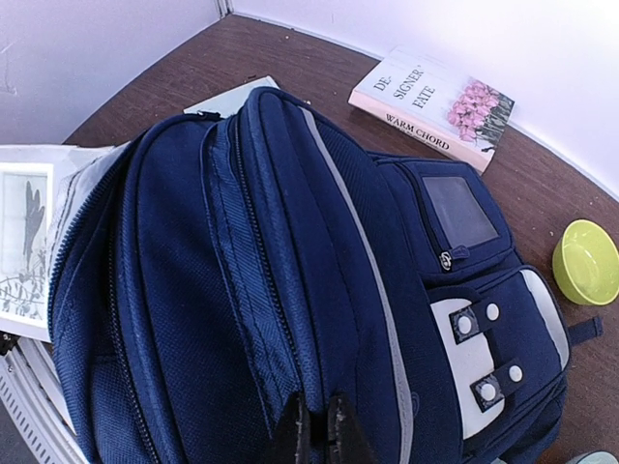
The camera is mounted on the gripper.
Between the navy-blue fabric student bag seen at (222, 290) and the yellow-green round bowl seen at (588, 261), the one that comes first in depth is the navy-blue fabric student bag.
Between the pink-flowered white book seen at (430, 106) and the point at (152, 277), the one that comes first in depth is the point at (152, 277).
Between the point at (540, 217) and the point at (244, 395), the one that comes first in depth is the point at (244, 395).
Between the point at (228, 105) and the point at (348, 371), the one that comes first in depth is the point at (348, 371).
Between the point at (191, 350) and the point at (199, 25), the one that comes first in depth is the point at (191, 350).
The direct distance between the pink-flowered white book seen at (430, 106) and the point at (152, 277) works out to 440 millimetres.
